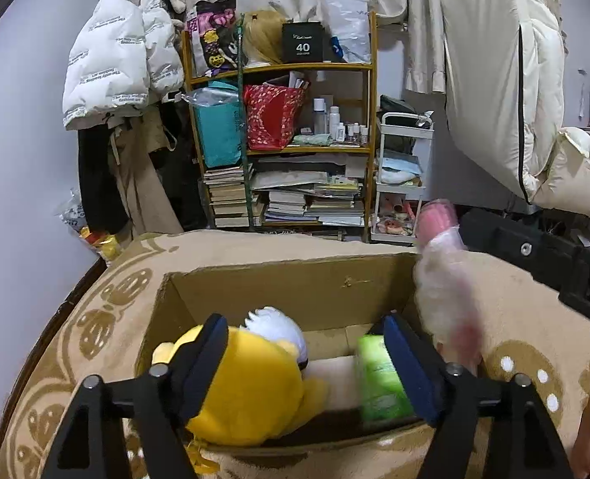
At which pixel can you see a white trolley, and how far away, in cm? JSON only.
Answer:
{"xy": [401, 179], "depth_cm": 90.5}

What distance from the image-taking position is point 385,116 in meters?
0.78

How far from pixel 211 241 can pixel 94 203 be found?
28.33 inches

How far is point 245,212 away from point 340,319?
33.76 inches

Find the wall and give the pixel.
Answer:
(29, 110)

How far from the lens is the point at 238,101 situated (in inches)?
31.57

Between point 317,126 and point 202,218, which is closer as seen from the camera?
point 317,126

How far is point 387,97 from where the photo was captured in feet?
2.62

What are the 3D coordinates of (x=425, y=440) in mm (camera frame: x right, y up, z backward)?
(126, -196, -168)

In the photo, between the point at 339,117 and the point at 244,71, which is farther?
the point at 339,117

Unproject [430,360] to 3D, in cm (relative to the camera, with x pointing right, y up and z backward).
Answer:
(4.7, -4.2, -7.3)

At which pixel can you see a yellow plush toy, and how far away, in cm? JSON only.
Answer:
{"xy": [251, 391], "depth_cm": 11.7}

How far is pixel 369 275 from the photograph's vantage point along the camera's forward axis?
235 millimetres

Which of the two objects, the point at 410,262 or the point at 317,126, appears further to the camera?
the point at 317,126

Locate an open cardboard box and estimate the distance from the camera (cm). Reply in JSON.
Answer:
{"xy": [293, 282], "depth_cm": 23.2}

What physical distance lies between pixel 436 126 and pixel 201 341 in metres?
1.31

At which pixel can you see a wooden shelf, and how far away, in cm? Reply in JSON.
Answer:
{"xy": [310, 149], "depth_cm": 92.8}

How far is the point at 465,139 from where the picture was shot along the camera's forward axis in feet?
2.38

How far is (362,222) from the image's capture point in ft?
3.52

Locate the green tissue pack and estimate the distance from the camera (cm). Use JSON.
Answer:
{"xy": [379, 380], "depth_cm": 15.5}

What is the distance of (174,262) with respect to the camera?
425 mm

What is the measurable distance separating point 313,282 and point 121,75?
31.40 inches

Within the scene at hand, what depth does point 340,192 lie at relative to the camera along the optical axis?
1.03 m
